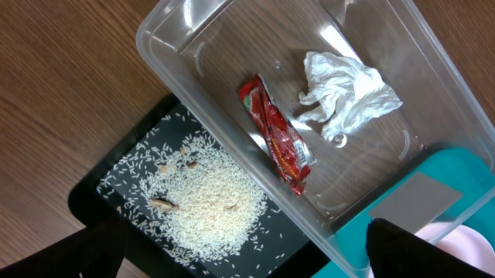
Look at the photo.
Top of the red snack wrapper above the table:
4.4 centimeters
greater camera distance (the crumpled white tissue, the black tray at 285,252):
the black tray
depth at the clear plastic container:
28.1 centimeters
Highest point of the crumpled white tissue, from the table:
6.0 centimeters
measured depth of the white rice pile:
31.7 centimeters
